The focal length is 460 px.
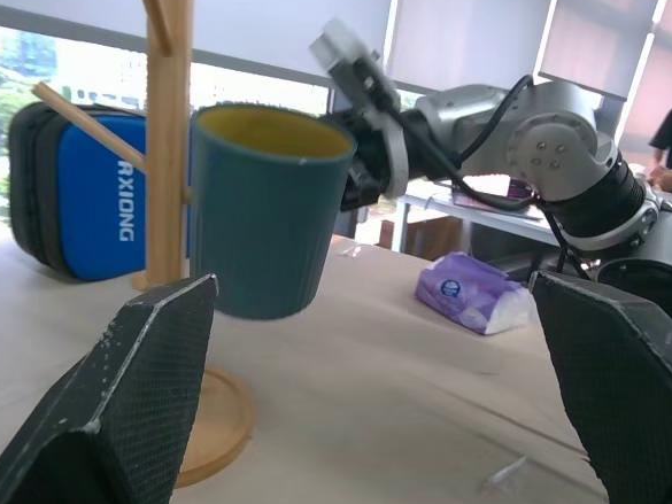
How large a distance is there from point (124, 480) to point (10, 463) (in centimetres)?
1.3

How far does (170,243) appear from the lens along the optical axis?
26.8 centimetres

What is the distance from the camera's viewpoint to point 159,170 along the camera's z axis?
254 millimetres

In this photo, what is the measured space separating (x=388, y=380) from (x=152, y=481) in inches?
13.69

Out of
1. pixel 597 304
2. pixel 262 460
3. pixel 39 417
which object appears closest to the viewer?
pixel 39 417

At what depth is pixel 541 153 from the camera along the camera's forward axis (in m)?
0.30

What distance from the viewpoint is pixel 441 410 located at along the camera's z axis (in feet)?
1.20

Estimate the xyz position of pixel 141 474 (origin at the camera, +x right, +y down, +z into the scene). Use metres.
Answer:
(-0.028, 0.032, 0.063)

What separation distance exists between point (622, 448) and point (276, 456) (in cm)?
26.4

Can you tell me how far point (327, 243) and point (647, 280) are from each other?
225mm

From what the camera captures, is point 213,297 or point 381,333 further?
point 381,333

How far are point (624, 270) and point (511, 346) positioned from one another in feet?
0.66

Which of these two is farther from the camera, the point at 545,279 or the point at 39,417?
the point at 545,279

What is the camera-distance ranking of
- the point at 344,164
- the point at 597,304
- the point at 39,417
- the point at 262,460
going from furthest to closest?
the point at 262,460 → the point at 344,164 → the point at 597,304 → the point at 39,417

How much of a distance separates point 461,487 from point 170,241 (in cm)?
24.1

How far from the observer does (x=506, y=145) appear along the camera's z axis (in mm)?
314

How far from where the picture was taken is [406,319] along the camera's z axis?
0.53 m

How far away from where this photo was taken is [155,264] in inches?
10.75

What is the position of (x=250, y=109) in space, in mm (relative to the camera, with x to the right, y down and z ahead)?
(-46, -77, 245)

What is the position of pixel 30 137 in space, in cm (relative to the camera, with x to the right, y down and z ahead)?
(-30.0, -11.3, 44.1)

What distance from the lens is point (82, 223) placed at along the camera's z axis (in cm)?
44.1

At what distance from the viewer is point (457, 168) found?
0.32 metres

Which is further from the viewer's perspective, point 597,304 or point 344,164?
point 344,164
